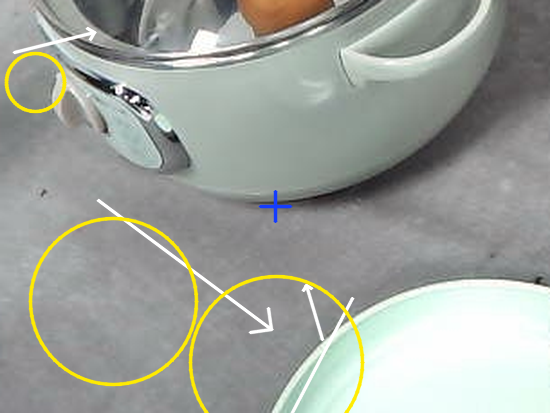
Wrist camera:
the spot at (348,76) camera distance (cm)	35
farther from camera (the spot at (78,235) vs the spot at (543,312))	spot at (78,235)
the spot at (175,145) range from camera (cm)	40
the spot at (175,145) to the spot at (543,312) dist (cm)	19
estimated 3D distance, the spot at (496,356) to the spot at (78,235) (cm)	25
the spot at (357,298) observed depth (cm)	42
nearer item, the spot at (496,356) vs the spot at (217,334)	spot at (496,356)
